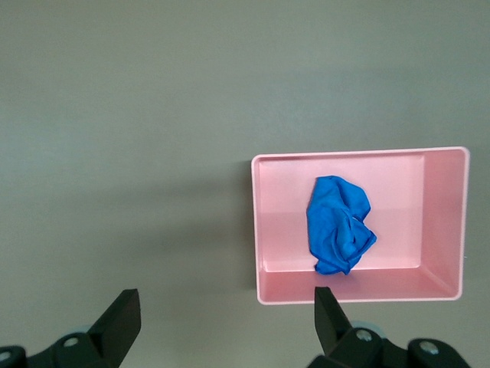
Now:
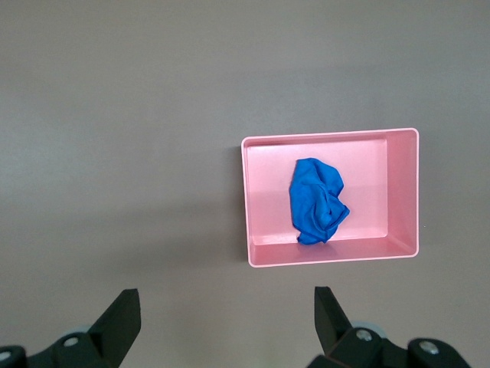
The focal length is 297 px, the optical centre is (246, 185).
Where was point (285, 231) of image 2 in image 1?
[300, 258]
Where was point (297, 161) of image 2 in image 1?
[317, 179]
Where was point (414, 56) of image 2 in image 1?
[464, 55]
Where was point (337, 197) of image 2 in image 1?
[362, 221]
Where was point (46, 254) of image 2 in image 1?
[39, 272]
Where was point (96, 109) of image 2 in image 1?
[91, 116]
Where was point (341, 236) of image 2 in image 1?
[365, 265]
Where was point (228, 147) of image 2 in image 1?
[237, 161]
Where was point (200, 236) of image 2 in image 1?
[204, 259]
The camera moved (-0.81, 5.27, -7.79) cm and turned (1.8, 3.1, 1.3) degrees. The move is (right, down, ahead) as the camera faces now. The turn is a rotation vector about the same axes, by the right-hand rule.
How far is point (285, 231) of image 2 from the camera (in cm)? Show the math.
Match in image 1: (300, 258)
Lens distortion: small
Corrected for the turn = (300, 258) rotated by (-1.8, -3.1, -1.3) degrees = (286, 266)
Disparity in y = 266 - 231 = 35 px
Pixels from centre = 266 - 185 = 81 px
Depth = (focal length * move down - pixels from centre * move ahead) / disparity = (297 * 5.27 - 81 * (-7.79)) / 35 = (1565.19 - (-630.99)) / 35 = 2196.18 / 35 = 62.7 cm
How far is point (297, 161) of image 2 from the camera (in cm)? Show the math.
Match in image 1: (317, 179)
Lens distortion: small
Corrected for the turn = (317, 179) rotated by (-1.8, -3.1, -1.3) degrees = (300, 187)
Disparity in y = 187 - 161 = 26 px
Pixels from centre = 187 - 185 = 2 px
Depth = (focal length * move down - pixels from centre * move ahead) / disparity = (297 * 5.27 - 2 * (-7.79)) / 26 = (1565.19 - (-15.58)) / 26 = 1580.77 / 26 = 60.8 cm
